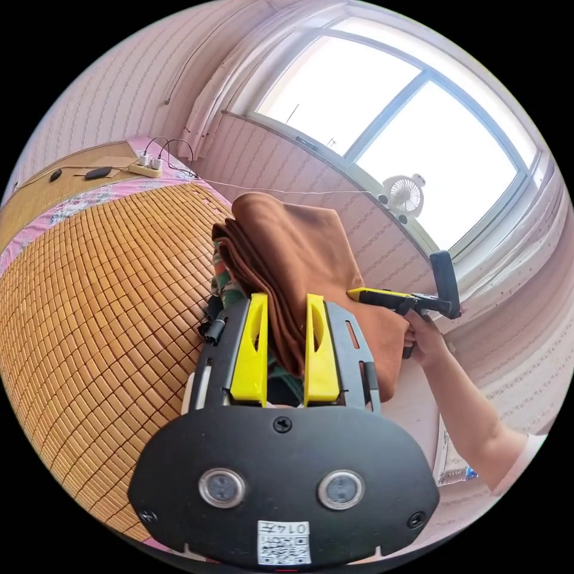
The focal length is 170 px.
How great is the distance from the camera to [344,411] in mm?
49

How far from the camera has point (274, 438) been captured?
0.137ft

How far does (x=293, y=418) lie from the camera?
0.05m
